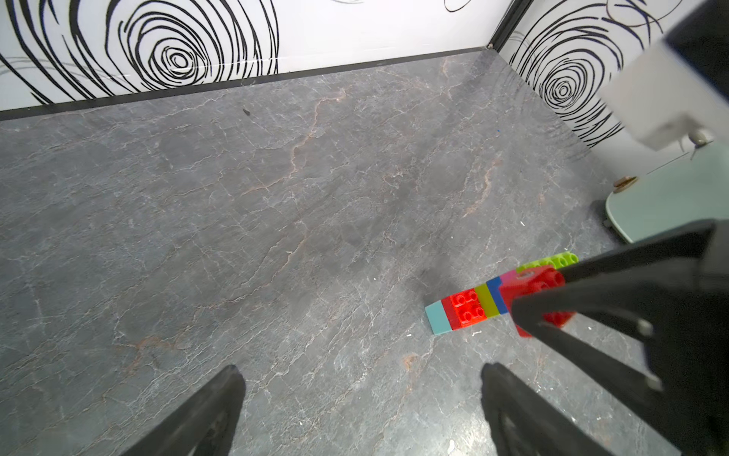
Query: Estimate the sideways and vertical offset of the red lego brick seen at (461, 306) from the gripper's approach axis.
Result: 10.3 centimeters to the right, 9.7 centimeters down.
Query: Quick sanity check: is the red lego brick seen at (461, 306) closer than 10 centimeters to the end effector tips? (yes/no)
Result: No.
